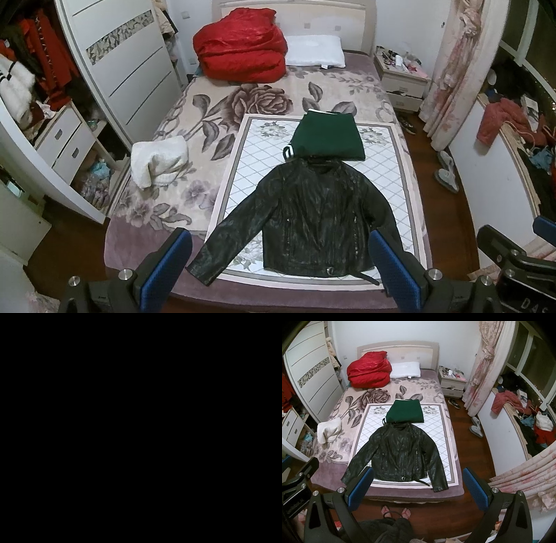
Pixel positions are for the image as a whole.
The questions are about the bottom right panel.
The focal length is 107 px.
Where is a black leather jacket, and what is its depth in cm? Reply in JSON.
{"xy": [400, 456], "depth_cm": 76.7}
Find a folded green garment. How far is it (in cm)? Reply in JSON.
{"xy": [405, 414], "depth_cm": 89.9}
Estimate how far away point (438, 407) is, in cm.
104.1
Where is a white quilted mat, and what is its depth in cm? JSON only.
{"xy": [436, 427], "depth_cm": 90.6}
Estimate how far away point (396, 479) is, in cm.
70.1
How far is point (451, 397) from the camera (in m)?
1.76
